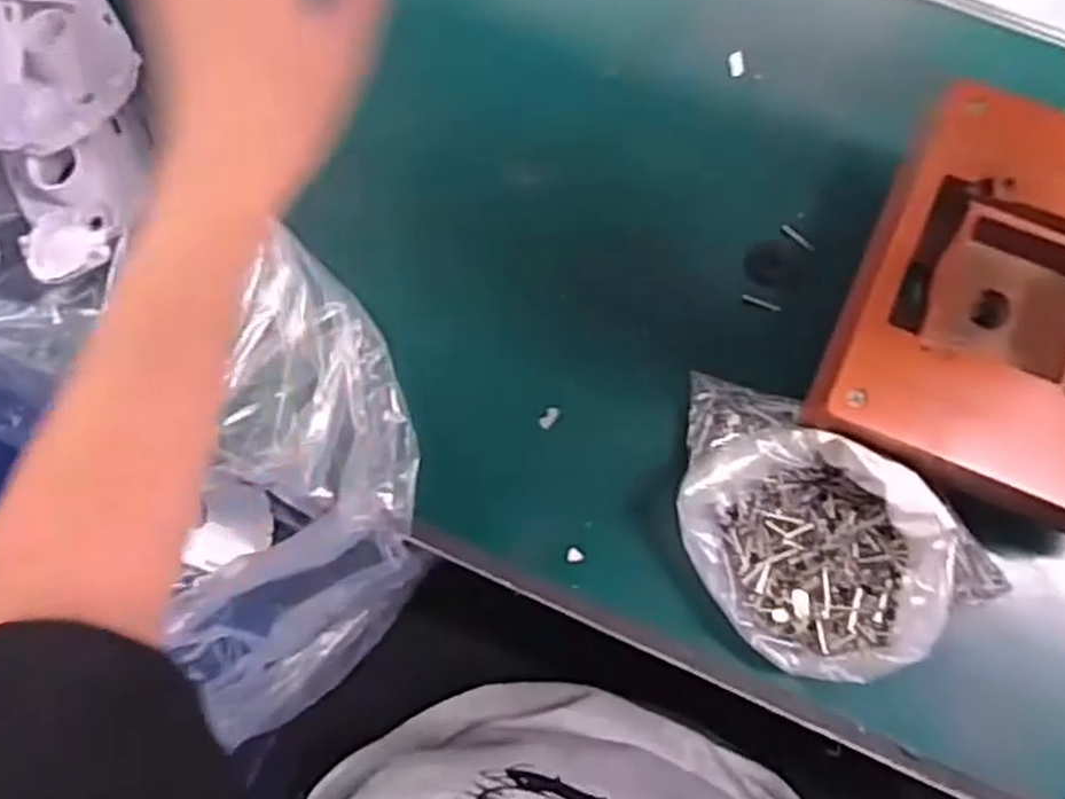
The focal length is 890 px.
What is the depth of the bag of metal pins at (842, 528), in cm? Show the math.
Endpoints: (691, 377), (932, 650)
Actual span ≈ 16.3 cm
Apparent span = √((932 - 691)² + (650 - 377)²) = 364 px
Depth = focal length · actual span / apparent span = 890 · 16.3 / 364 = 39.9 cm
